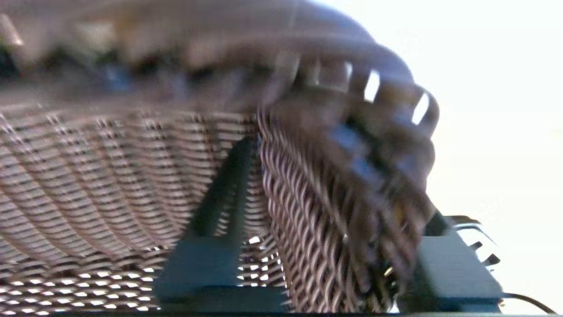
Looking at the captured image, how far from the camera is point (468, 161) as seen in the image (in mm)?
220

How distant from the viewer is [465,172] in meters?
0.226

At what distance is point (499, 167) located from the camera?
22.8cm

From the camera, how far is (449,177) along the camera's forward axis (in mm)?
227
